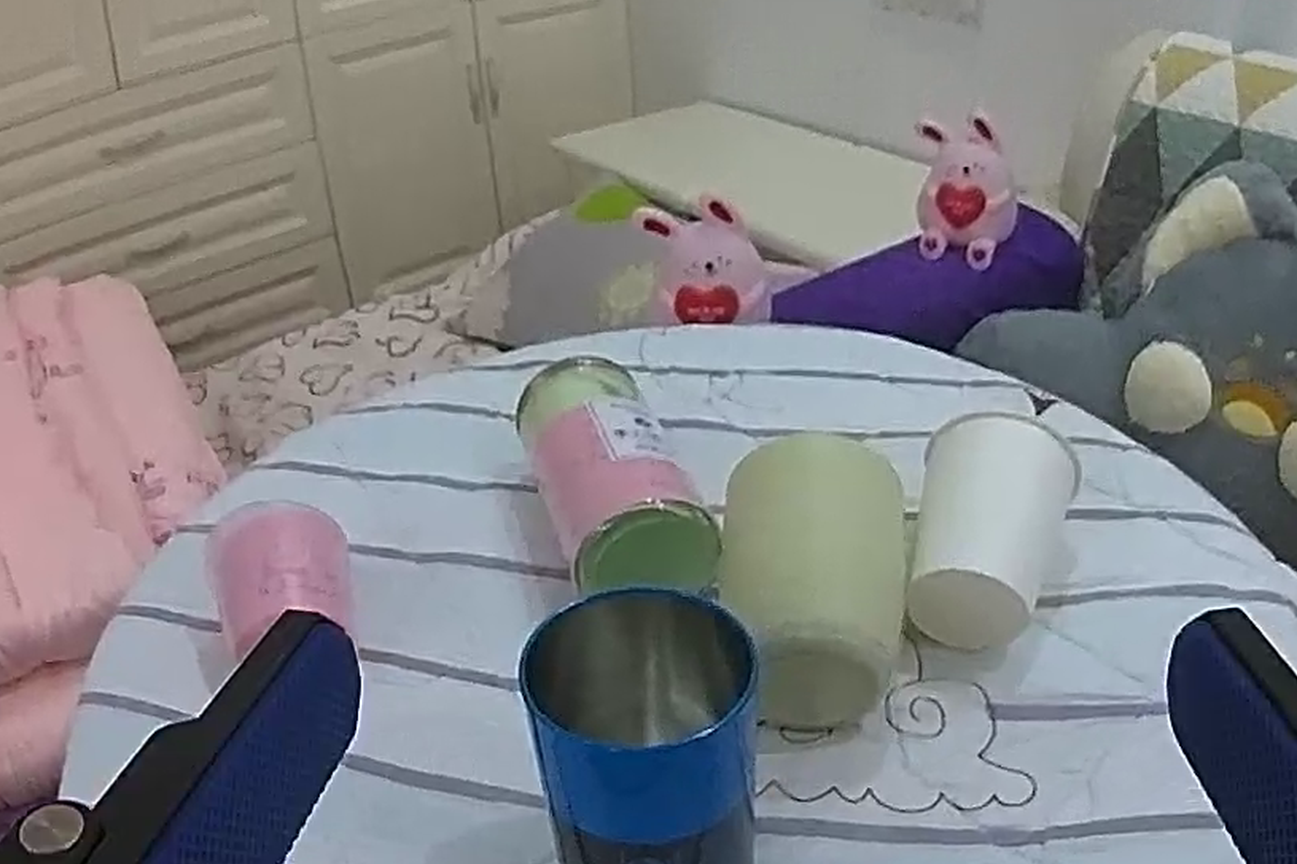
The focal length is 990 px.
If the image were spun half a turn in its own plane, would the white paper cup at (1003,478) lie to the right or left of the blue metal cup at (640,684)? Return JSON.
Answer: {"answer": "left"}
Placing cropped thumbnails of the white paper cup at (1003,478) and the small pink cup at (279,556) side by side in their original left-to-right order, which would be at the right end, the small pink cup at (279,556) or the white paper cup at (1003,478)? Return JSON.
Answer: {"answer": "the white paper cup"}
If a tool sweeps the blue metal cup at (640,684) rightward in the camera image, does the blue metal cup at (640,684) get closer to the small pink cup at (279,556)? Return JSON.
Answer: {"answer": "no"}
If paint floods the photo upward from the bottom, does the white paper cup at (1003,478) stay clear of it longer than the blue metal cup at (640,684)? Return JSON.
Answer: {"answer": "yes"}
